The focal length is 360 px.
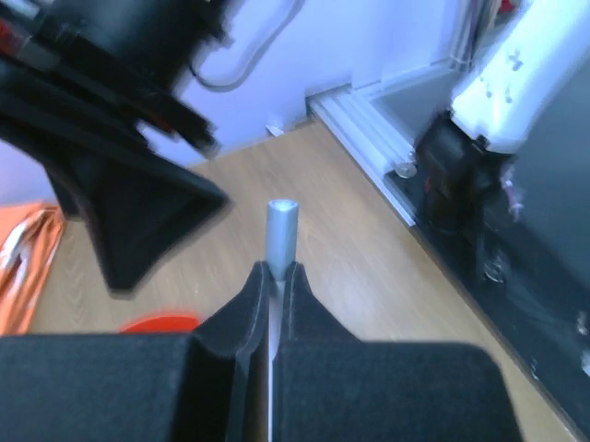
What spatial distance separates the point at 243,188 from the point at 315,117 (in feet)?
0.66

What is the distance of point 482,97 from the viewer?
329mm

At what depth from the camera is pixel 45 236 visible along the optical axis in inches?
18.49

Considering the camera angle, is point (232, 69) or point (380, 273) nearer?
point (380, 273)

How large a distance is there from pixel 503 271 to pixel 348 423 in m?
0.46

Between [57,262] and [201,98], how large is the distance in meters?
0.31

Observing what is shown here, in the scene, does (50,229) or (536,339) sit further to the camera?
(50,229)

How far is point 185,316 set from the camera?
0.32 meters

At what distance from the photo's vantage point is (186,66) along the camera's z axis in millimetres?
155

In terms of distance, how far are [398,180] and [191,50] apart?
1.340 ft

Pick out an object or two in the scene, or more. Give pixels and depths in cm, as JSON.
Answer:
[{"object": "thin grey-tipped pen", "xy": [281, 222], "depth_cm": 13.8}]

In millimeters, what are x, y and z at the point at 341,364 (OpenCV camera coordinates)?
(4, 12, 32)

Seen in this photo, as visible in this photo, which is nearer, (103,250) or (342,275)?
(103,250)

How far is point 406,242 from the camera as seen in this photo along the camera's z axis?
458 mm

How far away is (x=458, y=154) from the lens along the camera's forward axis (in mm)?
351

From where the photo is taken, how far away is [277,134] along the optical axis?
0.64m

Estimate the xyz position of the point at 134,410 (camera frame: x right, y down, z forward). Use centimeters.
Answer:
(-1.4, 1.5, 3.0)

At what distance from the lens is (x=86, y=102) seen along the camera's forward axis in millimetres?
116
